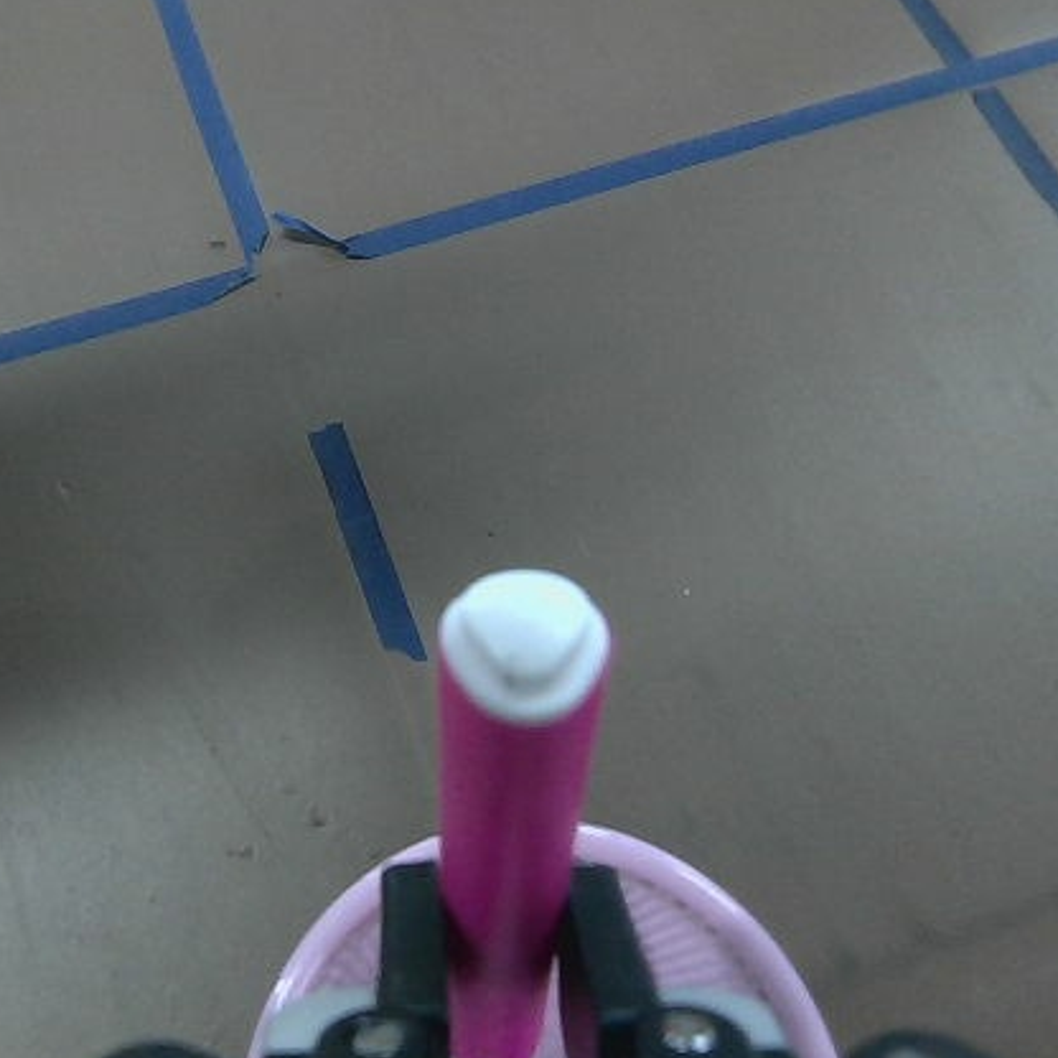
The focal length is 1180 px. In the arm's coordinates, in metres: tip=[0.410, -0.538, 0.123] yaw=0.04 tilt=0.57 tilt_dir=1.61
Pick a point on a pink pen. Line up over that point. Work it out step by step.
Pink pen: at (512, 820)
Where the gripper would land: (500, 951)
Gap right in the image ≈ -0.002 m
Gap up in the image ≈ 0.006 m
Image right, in the arm's axes = (cos(yaw), sin(yaw)) = (cos(0.04), sin(0.04)) = (0.999, 0.040)
Image up, in the arm's axes = (-sin(yaw), cos(yaw)) = (-0.040, 0.999)
Move = gap right * image right + gap up * image up = -0.002 * (0.999, 0.040) + 0.006 * (-0.040, 0.999) = (-0.002, 0.006) m
Goal = tip + move = (0.410, -0.538) + (-0.002, 0.006) = (0.408, -0.532) m
Distance to move = sqrt((-0.002)^2 + 0.006^2) = 0.006 m
Lined up before moving (within 0.02 m)? 0.006 < 0.02, so yes
